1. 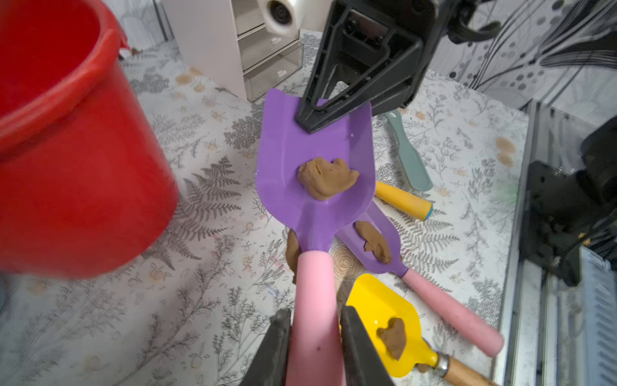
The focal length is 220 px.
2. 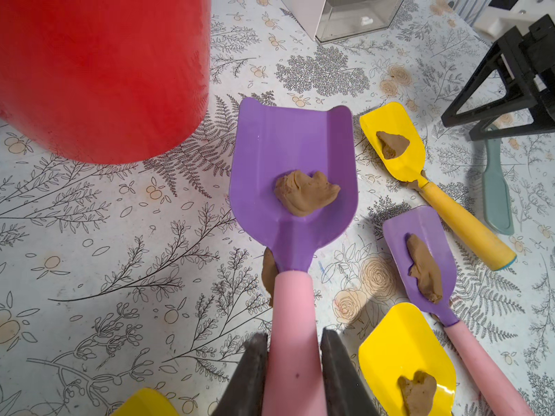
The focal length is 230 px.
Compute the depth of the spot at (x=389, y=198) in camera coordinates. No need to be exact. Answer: 252mm
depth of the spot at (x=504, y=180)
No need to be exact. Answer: 280mm
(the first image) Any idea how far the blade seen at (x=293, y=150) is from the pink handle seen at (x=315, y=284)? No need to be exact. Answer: 79mm
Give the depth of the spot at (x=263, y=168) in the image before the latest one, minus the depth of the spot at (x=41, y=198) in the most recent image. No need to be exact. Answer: -64mm
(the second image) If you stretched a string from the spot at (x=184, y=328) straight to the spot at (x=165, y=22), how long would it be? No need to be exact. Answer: 181mm
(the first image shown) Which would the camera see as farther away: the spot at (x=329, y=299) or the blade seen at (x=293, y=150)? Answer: The blade seen at (x=293, y=150)
